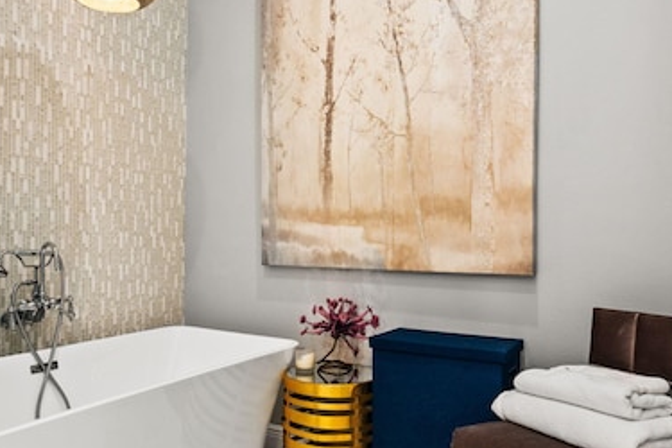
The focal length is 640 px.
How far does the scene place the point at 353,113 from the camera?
2735 mm

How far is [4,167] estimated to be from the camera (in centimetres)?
238

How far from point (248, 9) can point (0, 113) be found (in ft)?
4.09

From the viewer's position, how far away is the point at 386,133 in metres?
2.66

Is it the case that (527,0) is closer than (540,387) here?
No

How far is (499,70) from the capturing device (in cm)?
243

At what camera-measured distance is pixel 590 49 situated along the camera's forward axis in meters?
2.29

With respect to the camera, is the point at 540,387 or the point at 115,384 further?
the point at 115,384

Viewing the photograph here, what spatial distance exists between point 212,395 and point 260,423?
1.19 feet

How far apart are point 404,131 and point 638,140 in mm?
861

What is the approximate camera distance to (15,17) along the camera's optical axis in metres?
2.41

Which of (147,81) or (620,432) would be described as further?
(147,81)

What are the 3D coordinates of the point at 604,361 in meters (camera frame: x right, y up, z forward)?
(0.85, -0.44, 2.06)

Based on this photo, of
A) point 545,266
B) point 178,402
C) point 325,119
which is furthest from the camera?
point 325,119

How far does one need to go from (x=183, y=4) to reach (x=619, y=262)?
7.72 feet

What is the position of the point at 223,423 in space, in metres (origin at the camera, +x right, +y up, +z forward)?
(-0.40, -0.70, 2.23)

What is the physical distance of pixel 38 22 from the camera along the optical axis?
2.50 meters

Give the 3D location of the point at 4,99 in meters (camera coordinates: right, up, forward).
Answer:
(-1.24, 0.47, 2.38)

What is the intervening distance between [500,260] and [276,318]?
109 centimetres

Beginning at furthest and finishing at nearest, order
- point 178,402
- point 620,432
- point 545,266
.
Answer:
point 545,266 > point 178,402 > point 620,432

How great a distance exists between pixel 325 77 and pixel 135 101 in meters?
0.90

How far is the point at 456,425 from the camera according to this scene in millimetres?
2184

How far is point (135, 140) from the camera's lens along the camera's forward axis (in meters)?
2.96
